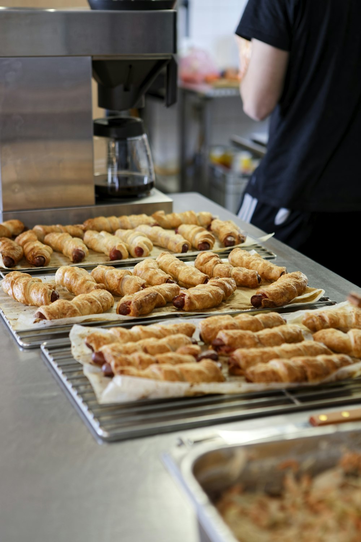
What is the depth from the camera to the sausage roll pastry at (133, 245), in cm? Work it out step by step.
Opposite edges: (115, 231), (149, 255)
Actual span parallel to the image plane ≈ 11.7 cm
Apparent span = sqrt((149 - 115)^2 + (255 - 231)^2) = 42 px
Focal length ≈ 620 px
Distance from the camera = focal length * actual span / apparent span = 620 * 11.7 / 42 = 172.7 cm
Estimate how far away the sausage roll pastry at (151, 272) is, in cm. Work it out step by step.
Opposite edges: (134, 267), (175, 282)
Actual span parallel to the image plane ≈ 10.9 cm
Apparent span = sqrt((175 - 134)^2 + (282 - 267)^2) = 44 px
Distance from the camera = focal length * actual span / apparent span = 620 * 10.9 / 44 = 153.6 cm
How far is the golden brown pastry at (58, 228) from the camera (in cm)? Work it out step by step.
Opposite edges: (35, 233), (84, 231)
Actual span parallel to the image plane ≈ 14.7 cm
Apparent span = sqrt((84 - 35)^2 + (233 - 231)^2) = 49 px
Distance from the camera = focal length * actual span / apparent span = 620 * 14.7 / 49 = 186.0 cm
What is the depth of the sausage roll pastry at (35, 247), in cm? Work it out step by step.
Opposite edges: (18, 235), (48, 263)
Actual span parallel to the image plane ≈ 11.1 cm
Apparent span = sqrt((48 - 18)^2 + (263 - 235)^2) = 41 px
Distance from the camera = focal length * actual span / apparent span = 620 * 11.1 / 41 = 167.9 cm
